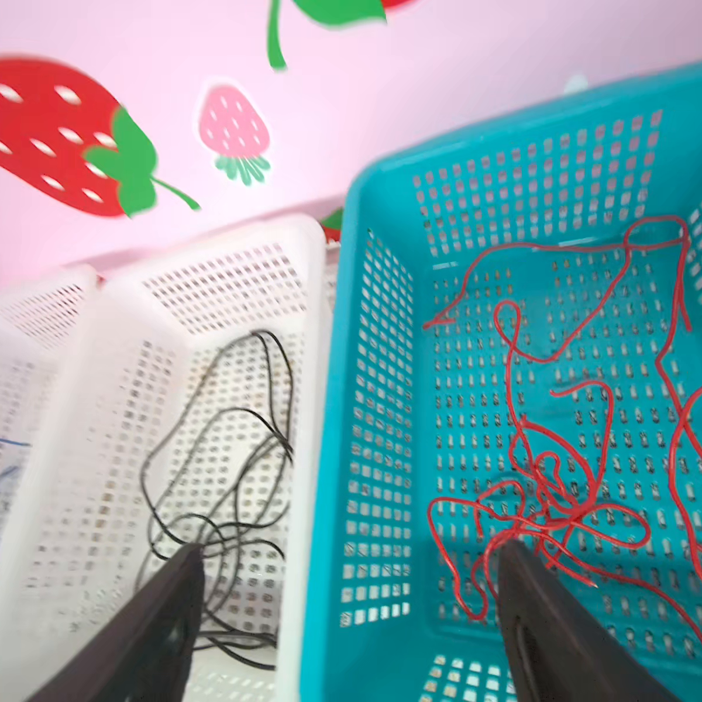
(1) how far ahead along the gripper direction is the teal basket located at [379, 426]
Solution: 16.0 cm
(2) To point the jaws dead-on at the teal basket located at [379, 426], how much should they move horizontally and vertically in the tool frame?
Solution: 1.8 cm to the right / 8.2 cm down
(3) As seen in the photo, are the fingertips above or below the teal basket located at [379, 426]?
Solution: below
